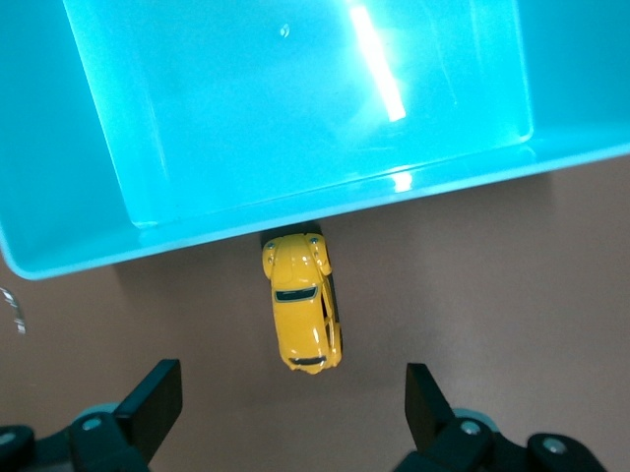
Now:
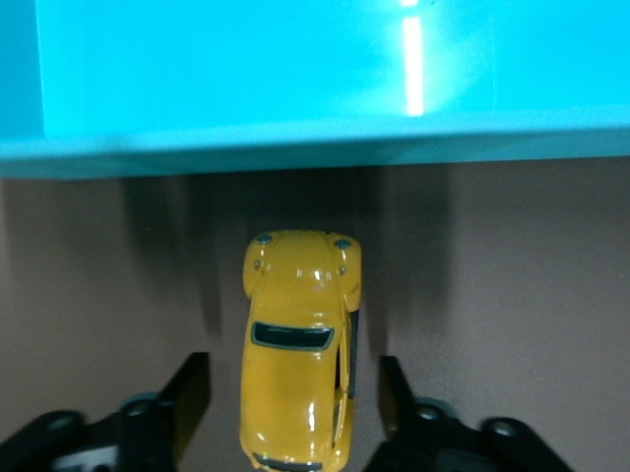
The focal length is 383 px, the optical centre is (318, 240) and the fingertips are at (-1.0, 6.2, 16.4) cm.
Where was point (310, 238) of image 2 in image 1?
[296, 240]
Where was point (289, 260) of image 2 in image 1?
[286, 254]
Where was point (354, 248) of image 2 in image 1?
[321, 241]
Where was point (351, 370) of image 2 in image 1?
[333, 306]
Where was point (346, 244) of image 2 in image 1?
[316, 239]
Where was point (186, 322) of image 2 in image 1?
[235, 299]
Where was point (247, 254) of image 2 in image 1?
[263, 255]
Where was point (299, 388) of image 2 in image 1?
[306, 321]
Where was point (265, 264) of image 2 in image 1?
[274, 258]
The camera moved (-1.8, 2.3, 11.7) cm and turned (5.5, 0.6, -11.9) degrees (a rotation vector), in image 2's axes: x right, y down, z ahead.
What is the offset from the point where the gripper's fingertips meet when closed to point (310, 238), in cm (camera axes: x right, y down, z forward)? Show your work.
Same point in image 1: (296, 240)
Lens distortion: small, but the shift is too small to rely on once the turn is undone
Depth ≈ 15.1 cm
Right of the camera = (x − centre x) × depth / focal length = (310 − 318) × 15.1 / 383 = -0.3 cm
Down from the camera = (y − centre y) × depth / focal length = (238 − 240) × 15.1 / 383 = -0.1 cm
From the fingertips = (right, down, depth) − fingertips = (-0.3, -0.1, 15.1) − (-1.0, 6.2, 16.4) = (0.7, -6.3, -1.3) cm
Between the fingers? no
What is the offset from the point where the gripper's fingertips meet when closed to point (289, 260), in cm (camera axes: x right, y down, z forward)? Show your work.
Same point in image 1: (286, 254)
Lens distortion: small, but the shift is too small to rely on once the turn is undone
Depth ≈ 14.8 cm
Right of the camera = (x − centre x) × depth / focal length = (289 − 318) × 14.8 / 383 = -1.1 cm
Down from the camera = (y − centre y) × depth / focal length = (260 − 240) × 14.8 / 383 = 0.8 cm
From the fingertips = (right, down, depth) − fingertips = (-1.1, 0.8, 14.8) − (-1.0, 6.2, 16.4) = (-0.1, -5.4, -1.6) cm
Between the fingers? no
